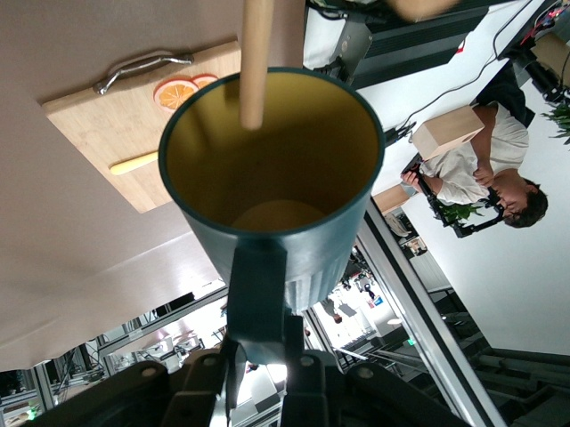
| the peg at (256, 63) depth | 12.3 centimetres |
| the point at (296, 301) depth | 15.5 centimetres |
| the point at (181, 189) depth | 13.6 centimetres |
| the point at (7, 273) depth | 66.8 centimetres |
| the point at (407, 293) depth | 46.5 centimetres |
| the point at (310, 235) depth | 10.9 centimetres |
